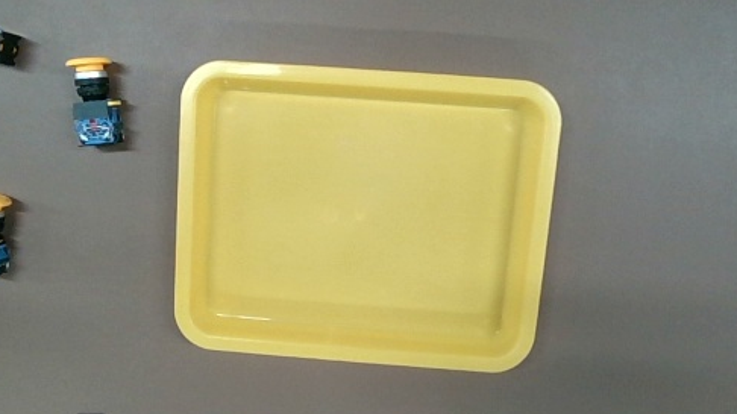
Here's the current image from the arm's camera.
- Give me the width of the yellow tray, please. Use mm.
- 339 mm
